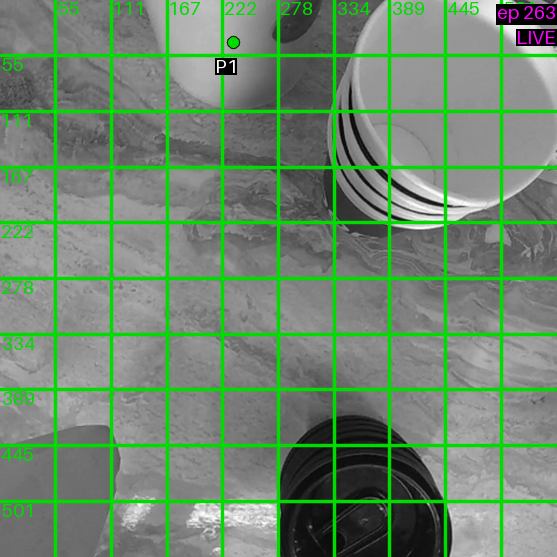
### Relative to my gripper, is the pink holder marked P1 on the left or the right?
left

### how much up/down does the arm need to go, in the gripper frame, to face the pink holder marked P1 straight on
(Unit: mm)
up 80 mm

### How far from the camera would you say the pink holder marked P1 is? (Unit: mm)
244 mm

